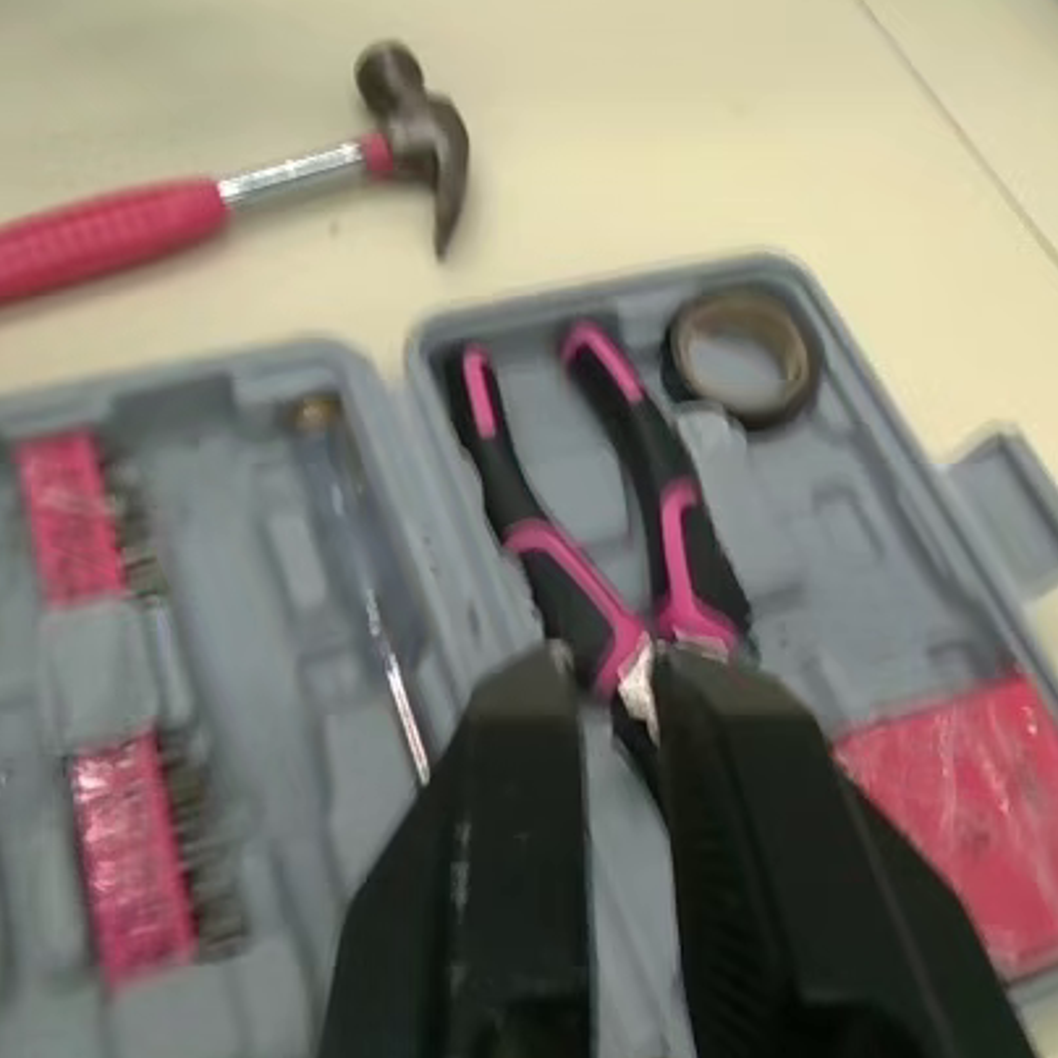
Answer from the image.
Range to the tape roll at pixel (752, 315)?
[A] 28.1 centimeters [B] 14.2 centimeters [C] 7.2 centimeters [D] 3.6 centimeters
[A]
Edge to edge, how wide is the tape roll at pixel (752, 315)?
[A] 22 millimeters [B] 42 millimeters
[B]
